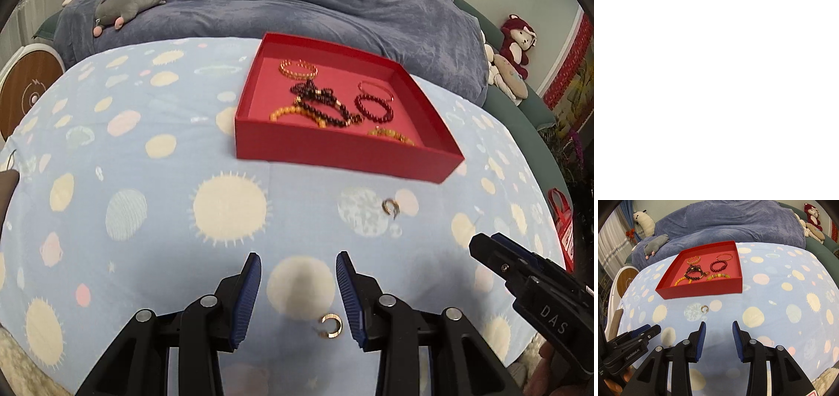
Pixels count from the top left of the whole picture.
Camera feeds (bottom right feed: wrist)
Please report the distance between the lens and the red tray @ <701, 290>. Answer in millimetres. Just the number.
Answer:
221
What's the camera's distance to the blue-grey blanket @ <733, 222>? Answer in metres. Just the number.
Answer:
0.834
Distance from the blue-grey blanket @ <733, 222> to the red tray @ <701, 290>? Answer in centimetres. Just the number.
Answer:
114.8
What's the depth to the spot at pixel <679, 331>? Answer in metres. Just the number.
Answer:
0.195
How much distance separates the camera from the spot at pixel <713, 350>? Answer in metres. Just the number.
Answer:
0.159
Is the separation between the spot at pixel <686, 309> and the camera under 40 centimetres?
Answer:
yes
